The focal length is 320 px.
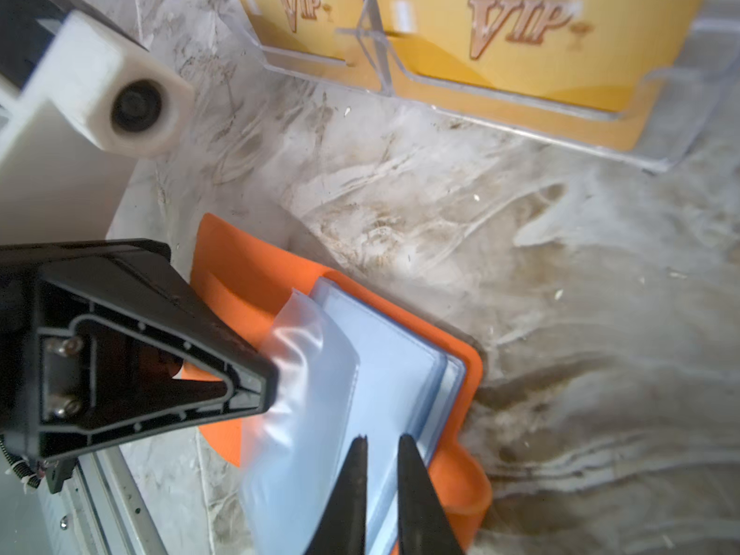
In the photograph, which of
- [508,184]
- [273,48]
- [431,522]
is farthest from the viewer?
[273,48]

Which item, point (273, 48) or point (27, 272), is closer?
point (27, 272)

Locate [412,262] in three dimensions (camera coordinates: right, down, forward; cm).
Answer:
(1.7, -0.5, 12.2)

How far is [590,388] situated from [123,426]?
0.510 ft

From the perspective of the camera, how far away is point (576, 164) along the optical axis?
9.3 centimetres

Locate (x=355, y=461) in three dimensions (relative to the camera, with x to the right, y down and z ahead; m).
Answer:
(-0.003, 0.044, 0.082)

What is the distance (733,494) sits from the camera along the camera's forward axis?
0.070 meters

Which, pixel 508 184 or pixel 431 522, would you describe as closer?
pixel 431 522

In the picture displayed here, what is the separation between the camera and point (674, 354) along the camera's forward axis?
0.078m

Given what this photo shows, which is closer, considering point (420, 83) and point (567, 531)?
point (567, 531)

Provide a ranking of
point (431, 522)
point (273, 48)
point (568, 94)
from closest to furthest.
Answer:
point (431, 522) < point (568, 94) < point (273, 48)

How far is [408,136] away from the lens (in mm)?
128

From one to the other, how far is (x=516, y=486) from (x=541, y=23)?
0.401 feet

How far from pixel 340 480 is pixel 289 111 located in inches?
6.45

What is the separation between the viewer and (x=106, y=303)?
0.346 ft

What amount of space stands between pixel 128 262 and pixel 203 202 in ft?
0.303

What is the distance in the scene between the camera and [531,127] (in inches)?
3.90

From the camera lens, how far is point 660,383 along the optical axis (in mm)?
79

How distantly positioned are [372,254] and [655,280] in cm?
9.2

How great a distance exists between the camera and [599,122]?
8.3 cm

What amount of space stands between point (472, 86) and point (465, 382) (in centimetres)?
9.0

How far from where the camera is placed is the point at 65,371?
11.2 centimetres

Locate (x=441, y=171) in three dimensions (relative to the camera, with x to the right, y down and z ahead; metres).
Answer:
(0.027, -0.038, 0.118)
